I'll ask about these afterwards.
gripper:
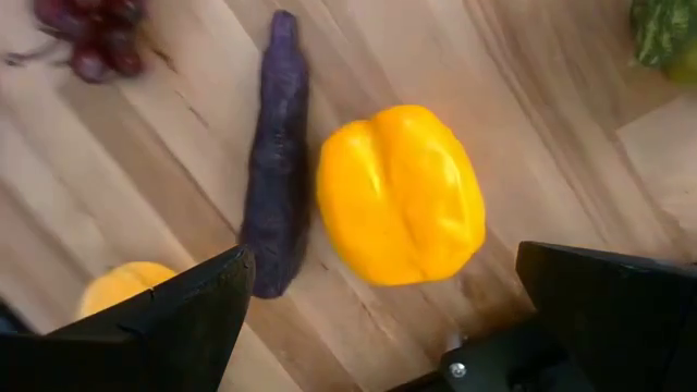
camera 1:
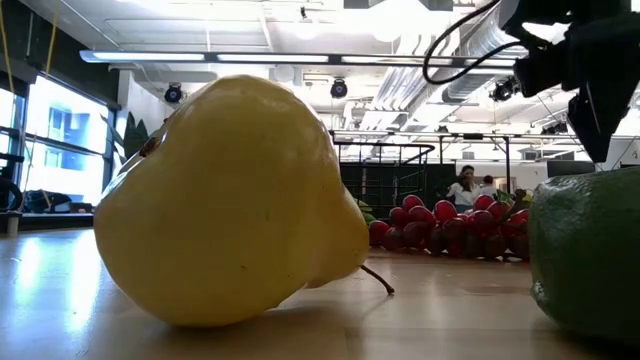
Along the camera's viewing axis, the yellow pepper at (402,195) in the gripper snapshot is 14.5cm out.
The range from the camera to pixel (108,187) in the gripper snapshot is 24.8cm.
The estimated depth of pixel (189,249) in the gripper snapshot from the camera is 25.3cm.
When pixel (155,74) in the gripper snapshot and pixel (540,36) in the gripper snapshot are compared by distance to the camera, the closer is pixel (540,36) in the gripper snapshot.
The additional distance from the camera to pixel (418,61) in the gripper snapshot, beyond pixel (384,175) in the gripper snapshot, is 4.3cm.
